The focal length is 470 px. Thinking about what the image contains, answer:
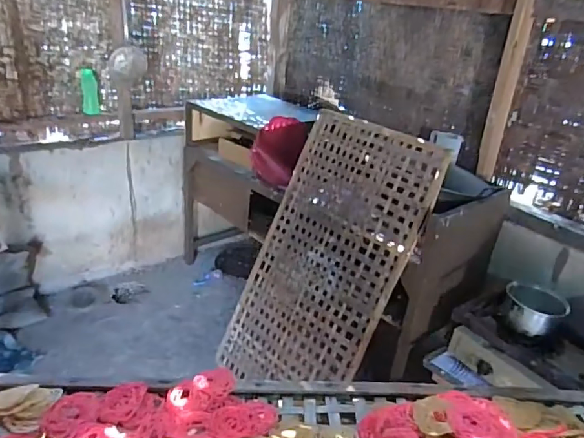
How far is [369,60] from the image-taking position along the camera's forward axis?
2.135 metres

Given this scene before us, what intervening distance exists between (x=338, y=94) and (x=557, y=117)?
3.312 ft

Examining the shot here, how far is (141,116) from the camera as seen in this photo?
2.279 m

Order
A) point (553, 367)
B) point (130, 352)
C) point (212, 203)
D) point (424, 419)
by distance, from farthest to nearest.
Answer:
point (212, 203) → point (130, 352) → point (553, 367) → point (424, 419)

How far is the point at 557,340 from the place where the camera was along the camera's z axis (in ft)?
4.472

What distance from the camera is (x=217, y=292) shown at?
234.5 centimetres

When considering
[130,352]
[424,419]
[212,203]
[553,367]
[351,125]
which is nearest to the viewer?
[424,419]

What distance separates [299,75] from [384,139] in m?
1.005

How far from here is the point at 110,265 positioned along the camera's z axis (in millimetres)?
2369

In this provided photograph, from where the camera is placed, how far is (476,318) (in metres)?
1.469

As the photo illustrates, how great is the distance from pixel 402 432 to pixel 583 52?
4.715 ft

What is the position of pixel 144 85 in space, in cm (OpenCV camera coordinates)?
(-70.3, -63.5, 223.3)

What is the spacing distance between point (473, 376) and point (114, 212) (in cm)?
171.8

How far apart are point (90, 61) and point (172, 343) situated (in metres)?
1.265

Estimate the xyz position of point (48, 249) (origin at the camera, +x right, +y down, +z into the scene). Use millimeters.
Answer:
(-1116, 138, 2152)

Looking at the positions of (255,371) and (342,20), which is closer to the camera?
(255,371)

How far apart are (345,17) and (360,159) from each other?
2.927 feet

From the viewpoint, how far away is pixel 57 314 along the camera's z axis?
209.0 cm

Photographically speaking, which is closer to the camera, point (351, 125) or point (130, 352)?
point (351, 125)

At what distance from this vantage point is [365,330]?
1.573 meters

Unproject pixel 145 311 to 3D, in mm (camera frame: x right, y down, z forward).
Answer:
(-692, 435, 2216)

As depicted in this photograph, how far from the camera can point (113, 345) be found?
2019 mm

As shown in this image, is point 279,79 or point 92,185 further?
point 279,79
